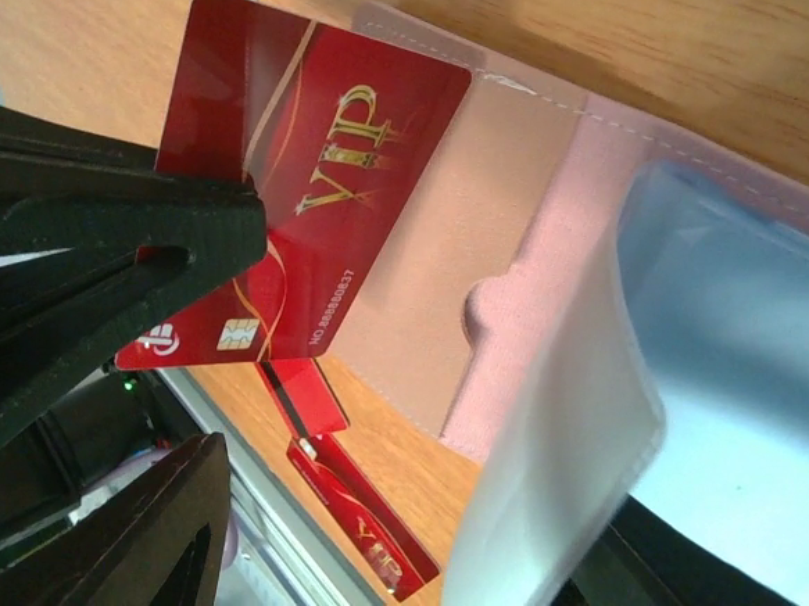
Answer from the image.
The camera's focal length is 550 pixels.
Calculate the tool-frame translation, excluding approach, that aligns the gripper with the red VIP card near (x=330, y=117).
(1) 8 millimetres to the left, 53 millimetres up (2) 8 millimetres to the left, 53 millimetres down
(1)
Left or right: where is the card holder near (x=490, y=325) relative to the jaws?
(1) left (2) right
(2)
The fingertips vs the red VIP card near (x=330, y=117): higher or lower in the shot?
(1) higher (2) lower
(2)
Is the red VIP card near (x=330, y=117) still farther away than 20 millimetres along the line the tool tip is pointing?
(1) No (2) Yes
(2)
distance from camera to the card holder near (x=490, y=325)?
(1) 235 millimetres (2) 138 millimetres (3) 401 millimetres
(2)
